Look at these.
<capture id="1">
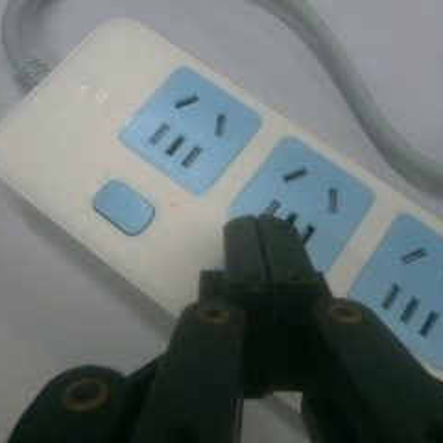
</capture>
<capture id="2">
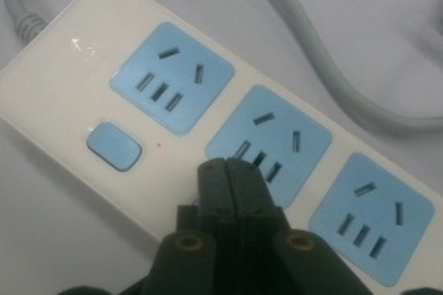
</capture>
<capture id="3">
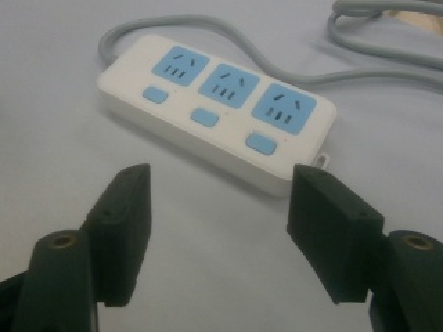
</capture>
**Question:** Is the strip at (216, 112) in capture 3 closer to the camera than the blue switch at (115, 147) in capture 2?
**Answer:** Nope

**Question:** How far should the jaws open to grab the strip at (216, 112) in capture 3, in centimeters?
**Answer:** 7.4 centimetres

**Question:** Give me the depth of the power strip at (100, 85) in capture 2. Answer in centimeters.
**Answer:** 12.2 centimetres

